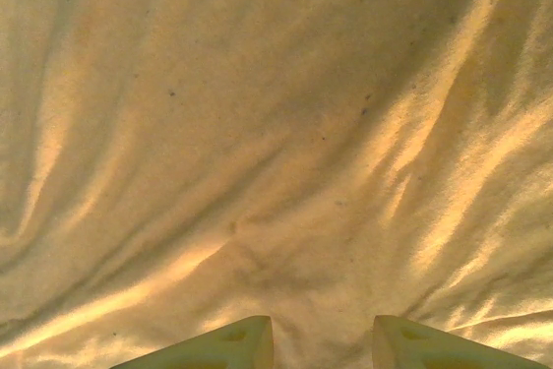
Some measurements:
Input: fingers to the t-shirt seen at (315, 169) how far
Options: 4.7 centimeters | 10.3 centimeters | 3.1 centimeters | 6.9 centimeters
Output: 10.3 centimeters
